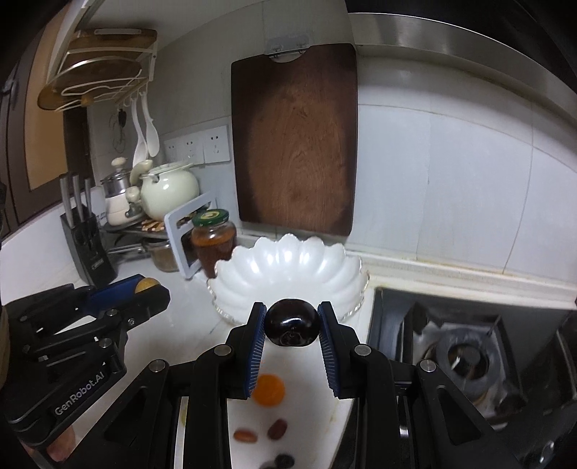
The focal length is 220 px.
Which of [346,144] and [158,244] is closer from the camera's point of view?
[346,144]

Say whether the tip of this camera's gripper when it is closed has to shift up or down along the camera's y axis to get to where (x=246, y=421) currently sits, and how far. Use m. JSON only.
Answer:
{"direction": "down", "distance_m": 0.186}

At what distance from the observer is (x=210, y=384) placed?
56 mm

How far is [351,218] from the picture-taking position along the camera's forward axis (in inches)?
16.85

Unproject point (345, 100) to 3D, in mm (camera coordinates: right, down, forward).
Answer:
(96, -262, 326)

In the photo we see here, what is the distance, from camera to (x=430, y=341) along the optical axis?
0.294m

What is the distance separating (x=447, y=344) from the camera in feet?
0.786

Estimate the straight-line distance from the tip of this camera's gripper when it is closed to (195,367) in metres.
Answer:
0.075

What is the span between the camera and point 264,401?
22.9 centimetres

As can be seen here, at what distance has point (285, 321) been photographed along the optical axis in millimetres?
105

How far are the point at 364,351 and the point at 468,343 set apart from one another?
0.301m

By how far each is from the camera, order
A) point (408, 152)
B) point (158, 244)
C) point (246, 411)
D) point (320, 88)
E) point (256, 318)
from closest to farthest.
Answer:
1. point (256, 318)
2. point (246, 411)
3. point (320, 88)
4. point (408, 152)
5. point (158, 244)

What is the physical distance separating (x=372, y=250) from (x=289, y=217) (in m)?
0.199

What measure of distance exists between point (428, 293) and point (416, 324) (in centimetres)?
15.1

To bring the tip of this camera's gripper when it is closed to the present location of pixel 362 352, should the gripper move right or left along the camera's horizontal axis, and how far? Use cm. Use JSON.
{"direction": "right", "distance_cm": 2.5}

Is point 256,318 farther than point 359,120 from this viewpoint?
No

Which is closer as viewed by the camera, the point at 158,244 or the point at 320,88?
the point at 320,88

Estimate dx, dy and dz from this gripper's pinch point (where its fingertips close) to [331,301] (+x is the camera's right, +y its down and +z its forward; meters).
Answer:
(0.074, 0.064, 0.275)

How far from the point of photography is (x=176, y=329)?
35.9 centimetres

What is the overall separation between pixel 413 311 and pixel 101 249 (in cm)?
74.6

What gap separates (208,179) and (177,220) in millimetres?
181

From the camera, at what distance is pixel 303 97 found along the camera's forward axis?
0.350 metres

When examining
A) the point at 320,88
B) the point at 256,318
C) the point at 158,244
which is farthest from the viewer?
the point at 158,244

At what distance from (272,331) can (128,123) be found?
0.716 m

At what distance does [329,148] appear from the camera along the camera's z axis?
38.1 cm

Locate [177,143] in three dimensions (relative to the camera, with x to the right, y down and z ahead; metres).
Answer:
(-0.328, -0.303, 0.530)

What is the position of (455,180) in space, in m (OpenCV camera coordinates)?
(0.321, -0.131, 0.335)
